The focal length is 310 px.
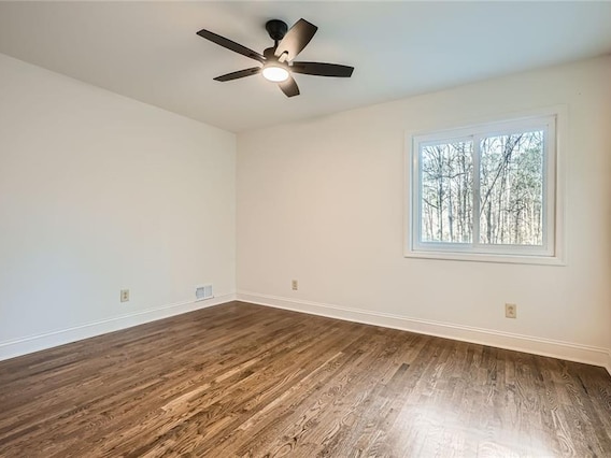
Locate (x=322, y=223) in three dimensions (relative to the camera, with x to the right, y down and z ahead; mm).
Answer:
(208, -72, 3784)

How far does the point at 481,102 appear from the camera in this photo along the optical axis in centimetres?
281

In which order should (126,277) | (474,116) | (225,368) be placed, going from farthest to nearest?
1. (126,277)
2. (474,116)
3. (225,368)

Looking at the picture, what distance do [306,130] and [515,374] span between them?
3223 mm

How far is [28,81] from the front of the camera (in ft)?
8.79

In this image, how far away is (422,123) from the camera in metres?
3.11

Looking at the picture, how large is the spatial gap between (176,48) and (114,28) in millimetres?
396

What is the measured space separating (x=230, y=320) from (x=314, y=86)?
2.64m

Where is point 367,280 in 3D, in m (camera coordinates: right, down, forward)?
(0.69, 0.57, 3.45)

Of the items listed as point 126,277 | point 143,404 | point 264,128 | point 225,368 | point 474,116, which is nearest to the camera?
point 143,404

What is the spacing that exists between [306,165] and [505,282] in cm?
249

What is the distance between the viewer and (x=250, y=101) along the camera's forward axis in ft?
11.0

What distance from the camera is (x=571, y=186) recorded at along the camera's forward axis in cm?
242

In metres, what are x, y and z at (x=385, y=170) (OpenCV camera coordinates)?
(0.86, -0.63, 3.32)

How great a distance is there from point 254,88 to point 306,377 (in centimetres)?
260

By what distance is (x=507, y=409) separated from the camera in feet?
5.88

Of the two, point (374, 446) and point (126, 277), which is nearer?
point (374, 446)

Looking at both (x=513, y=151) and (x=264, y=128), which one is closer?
(x=513, y=151)

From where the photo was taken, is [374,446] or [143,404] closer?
[374,446]

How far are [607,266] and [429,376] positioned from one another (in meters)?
1.61

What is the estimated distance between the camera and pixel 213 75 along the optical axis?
282cm

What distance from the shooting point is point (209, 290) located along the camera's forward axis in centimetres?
422

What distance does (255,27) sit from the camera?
211 centimetres
